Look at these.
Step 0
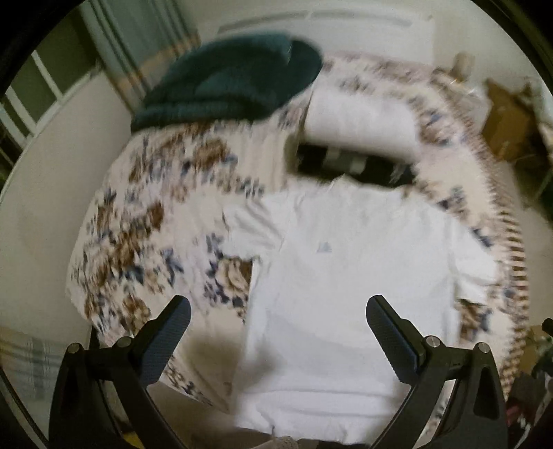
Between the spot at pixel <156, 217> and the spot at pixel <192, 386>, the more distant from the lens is the spot at pixel <156, 217>.
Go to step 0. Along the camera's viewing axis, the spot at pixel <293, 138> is 643 mm out.
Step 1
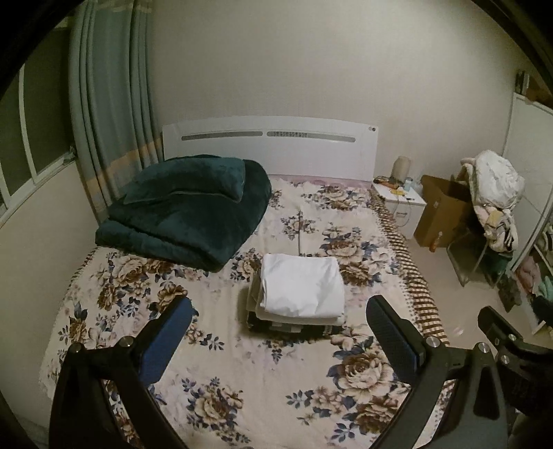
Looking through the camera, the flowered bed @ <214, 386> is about 550 mm away.
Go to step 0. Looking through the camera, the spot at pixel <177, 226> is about 571 mm away.
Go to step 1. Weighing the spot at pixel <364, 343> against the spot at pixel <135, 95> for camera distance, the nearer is the spot at pixel <364, 343>.
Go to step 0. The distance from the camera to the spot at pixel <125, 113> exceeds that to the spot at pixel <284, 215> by 580 mm.
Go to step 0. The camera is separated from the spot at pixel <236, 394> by 367 mm.
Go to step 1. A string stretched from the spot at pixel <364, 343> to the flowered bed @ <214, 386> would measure 563 mm.
